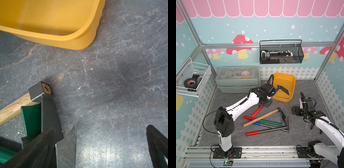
Please determine how far apart pixel <84, 10> and pixel <15, 25> are.
1: 10.5 inches
2: 4.9 inches
3: 7.2 inches
3
What depth would a depth sensor at the camera report for pixel <47, 122>?
1: 7.5 inches
2: 12.7 inches
1
Who's closer to the camera, pixel <44, 6> or pixel <101, 74>?
1: pixel <44, 6>
2: pixel <101, 74>
2
From the camera's point of view, which is nearer: pixel <135, 151> or pixel <84, 10>?
1: pixel <135, 151>
2: pixel <84, 10>
1
does pixel <145, 136> sit closer to the lens than pixel <15, 25> does
1: No
2: Yes
2
